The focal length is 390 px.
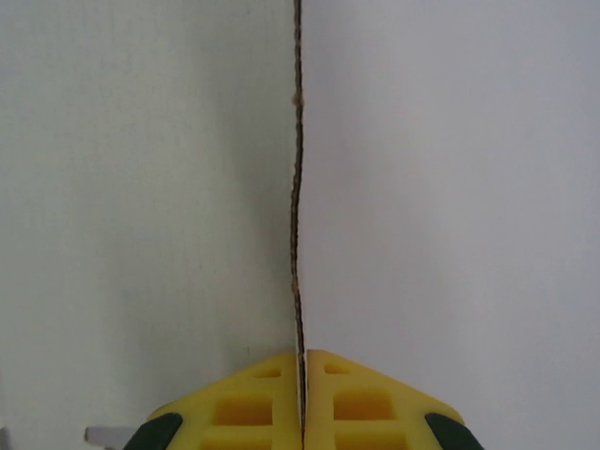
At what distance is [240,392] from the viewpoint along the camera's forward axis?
72 mm

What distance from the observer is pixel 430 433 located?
0.190 ft

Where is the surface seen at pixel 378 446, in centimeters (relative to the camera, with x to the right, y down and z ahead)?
(1.2, 3.4, 5.9)

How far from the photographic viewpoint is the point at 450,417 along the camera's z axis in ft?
0.21

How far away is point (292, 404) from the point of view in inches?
2.65

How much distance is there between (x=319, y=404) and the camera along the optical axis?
0.219 ft

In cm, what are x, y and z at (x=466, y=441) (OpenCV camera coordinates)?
(2.5, 3.2, 5.6)

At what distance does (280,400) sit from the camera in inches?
2.71

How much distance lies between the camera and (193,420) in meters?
0.06

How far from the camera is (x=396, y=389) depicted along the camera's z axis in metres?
0.07

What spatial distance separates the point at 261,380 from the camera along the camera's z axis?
7.6 cm

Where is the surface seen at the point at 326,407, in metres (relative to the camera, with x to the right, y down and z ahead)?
(0.005, 0.032, 0.066)
